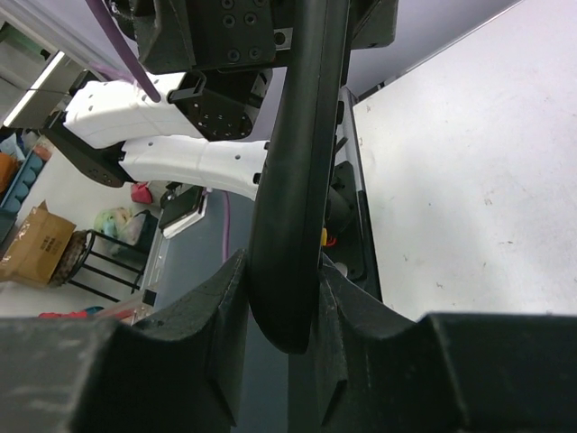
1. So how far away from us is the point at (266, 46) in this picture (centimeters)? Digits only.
16.4
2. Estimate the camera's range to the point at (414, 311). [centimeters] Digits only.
37.4
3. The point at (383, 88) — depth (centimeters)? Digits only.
59.5
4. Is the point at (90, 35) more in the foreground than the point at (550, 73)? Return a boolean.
False
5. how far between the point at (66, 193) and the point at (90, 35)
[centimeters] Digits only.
210.8
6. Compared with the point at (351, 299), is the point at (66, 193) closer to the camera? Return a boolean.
False
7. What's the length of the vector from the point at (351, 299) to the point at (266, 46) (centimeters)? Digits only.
12.6
